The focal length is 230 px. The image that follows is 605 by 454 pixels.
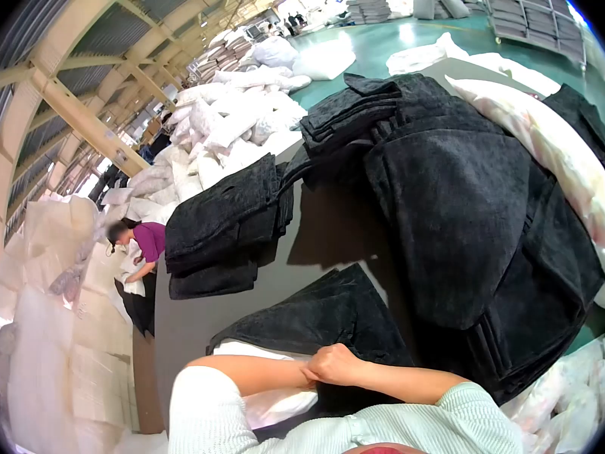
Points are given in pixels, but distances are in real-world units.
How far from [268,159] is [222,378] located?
0.89 meters

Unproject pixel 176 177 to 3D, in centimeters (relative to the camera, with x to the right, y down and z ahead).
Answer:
(-189.3, -76.7, 310.7)

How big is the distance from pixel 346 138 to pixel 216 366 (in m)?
0.52

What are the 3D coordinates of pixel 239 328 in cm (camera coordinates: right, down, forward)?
(-15.2, 24.5, 51.1)

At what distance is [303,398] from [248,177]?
82.4 cm

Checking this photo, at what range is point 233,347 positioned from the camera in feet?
1.58

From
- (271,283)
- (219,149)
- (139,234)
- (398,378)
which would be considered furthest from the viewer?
(219,149)

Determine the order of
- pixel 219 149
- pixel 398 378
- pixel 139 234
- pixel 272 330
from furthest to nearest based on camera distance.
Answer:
pixel 219 149
pixel 139 234
pixel 272 330
pixel 398 378

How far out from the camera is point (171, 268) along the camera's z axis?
1001 millimetres

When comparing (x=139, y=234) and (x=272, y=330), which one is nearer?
(x=272, y=330)

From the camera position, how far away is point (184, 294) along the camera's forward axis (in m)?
0.96

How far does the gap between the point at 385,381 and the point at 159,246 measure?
6.883ft

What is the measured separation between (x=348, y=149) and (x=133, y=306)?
211.1cm

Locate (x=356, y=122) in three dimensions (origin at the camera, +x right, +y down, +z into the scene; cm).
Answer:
(11.9, -23.3, 47.4)

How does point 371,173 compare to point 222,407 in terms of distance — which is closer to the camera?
point 222,407

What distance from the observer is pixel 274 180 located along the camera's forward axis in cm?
89.8

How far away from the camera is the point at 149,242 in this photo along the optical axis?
1.71 metres

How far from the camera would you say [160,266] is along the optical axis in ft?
4.07

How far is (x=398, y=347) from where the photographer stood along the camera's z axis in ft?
1.46

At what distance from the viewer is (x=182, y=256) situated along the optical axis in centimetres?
95.0

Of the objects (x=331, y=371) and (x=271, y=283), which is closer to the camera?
(x=331, y=371)

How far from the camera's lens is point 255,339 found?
47.6 centimetres

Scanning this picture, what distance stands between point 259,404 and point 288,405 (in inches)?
2.36
